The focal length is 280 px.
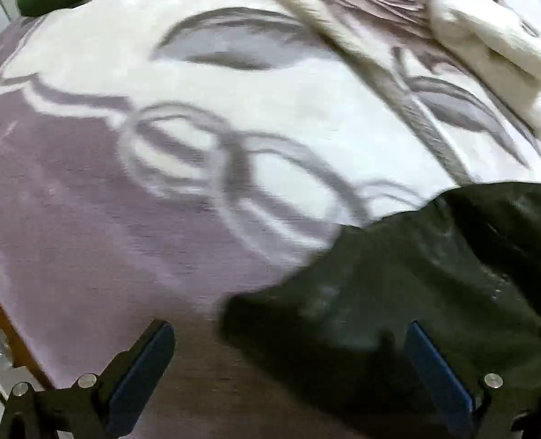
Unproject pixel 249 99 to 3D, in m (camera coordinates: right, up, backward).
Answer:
(-0.021, 0.116, -0.252)

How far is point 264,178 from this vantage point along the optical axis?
22.0cm

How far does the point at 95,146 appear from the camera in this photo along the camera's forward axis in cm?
22.0

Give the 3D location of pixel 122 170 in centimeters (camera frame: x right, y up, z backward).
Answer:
(-12.6, 4.3, -21.2)

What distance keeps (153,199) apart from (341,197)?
0.15 m

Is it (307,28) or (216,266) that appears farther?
(307,28)

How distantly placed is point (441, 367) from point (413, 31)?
49.6 cm

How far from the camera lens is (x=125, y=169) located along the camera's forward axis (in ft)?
0.70

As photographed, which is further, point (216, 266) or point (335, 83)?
point (335, 83)

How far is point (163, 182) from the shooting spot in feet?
0.70

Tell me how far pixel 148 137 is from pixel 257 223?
0.13 m

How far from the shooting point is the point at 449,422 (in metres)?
0.06

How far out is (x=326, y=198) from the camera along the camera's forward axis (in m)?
0.22

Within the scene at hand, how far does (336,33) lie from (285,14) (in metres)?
0.08

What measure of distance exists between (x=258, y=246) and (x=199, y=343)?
0.08 m

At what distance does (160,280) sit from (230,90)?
0.19 metres

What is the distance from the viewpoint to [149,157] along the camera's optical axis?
0.22 metres

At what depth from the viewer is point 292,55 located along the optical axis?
282 millimetres

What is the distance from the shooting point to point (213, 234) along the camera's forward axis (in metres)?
0.20

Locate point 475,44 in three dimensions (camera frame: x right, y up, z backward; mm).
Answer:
(311, 285, -283)

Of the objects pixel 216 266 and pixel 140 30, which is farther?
pixel 140 30
